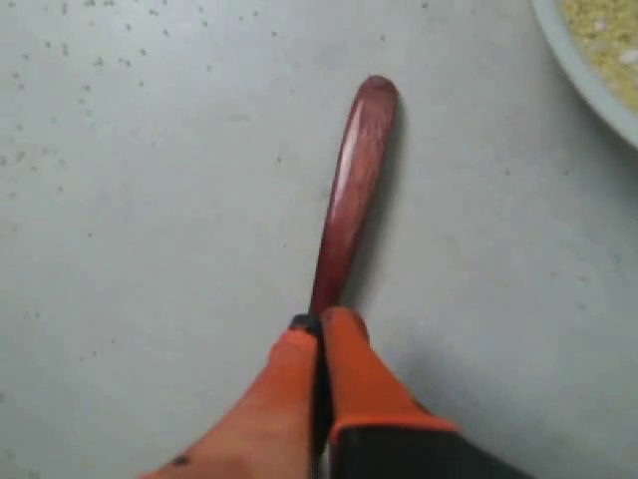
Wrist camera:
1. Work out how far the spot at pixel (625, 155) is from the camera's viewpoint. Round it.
Roughly 15 centimeters.
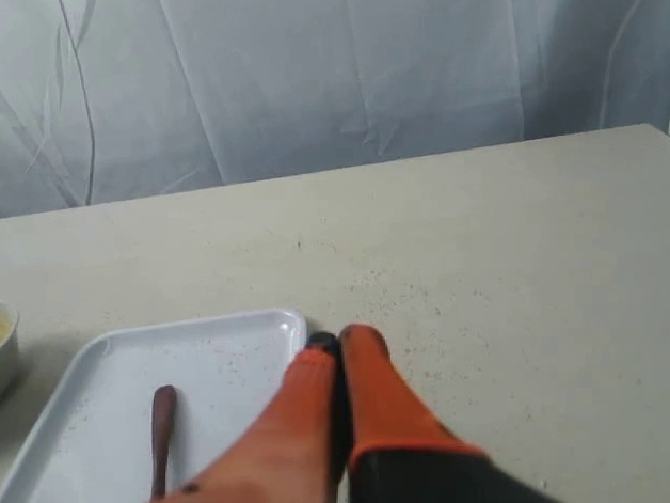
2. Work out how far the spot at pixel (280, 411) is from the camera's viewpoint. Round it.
Roughly 8 centimeters.
